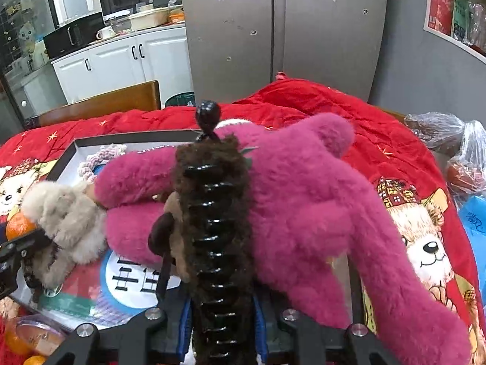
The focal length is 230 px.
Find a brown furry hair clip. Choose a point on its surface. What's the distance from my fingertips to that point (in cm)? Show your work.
Where the fingertips would meet: pixel (222, 272), depth ≈ 12.9 cm
Brown furry hair clip: pixel (218, 258), depth ≈ 8.2 cm
Ahead = object depth − fingertip depth = 8.2 − 12.9 = -4.7 cm
Right of the fingertips ≈ -0.2 cm
Down from the fingertips ≈ -1.9 cm
Straight-line distance = √(ahead² + right² + down²) = √((-4.7)² + (-0.2)² + (-1.9)²) = 5.1 cm
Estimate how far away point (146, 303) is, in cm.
15.5
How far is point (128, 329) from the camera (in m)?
0.066
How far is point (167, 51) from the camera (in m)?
1.211
